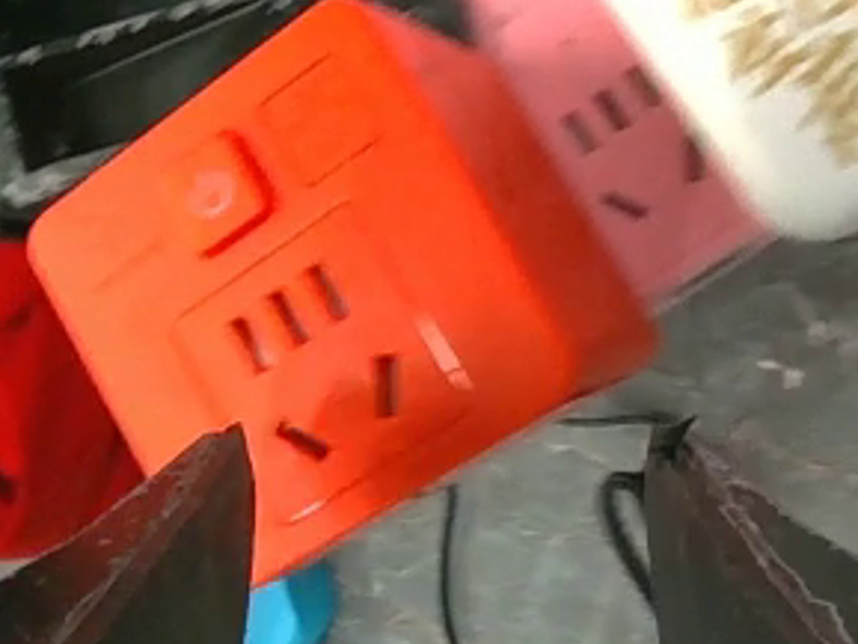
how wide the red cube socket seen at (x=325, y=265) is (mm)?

Roughly 67 millimeters.

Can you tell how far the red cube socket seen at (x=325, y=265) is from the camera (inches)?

It's about 6.4 inches away.

